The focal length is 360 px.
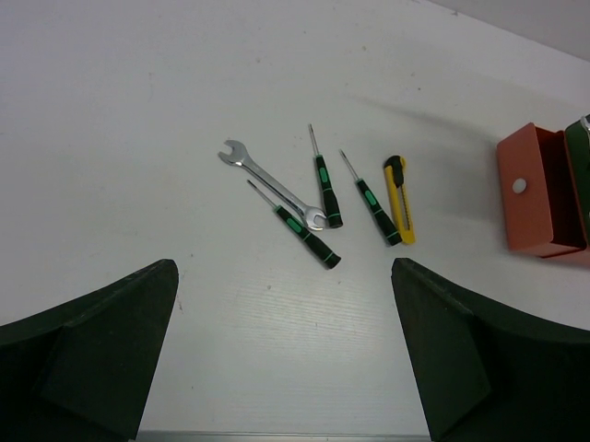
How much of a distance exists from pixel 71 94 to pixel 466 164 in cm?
53.0

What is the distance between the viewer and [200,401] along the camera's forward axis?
1.149ft

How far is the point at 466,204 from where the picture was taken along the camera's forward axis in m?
0.522

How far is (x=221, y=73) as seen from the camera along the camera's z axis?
46.0 centimetres

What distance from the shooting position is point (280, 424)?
1.201ft

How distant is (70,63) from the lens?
0.404 meters

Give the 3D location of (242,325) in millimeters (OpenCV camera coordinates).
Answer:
(-58, 106, 382)

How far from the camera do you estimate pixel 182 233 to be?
38.9cm

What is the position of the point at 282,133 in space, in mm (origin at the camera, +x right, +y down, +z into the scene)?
(-19, -118, 461)

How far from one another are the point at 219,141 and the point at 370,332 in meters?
0.289

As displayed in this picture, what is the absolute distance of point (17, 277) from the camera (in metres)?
0.333

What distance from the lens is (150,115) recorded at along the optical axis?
41.5 cm

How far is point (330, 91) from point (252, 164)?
0.549ft

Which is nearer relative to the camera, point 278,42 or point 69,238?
point 69,238

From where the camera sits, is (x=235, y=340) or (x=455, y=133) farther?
(x=455, y=133)

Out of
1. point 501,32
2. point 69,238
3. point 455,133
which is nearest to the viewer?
point 69,238

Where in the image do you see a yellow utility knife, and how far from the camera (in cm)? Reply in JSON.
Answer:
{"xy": [401, 188], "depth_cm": 48.9}
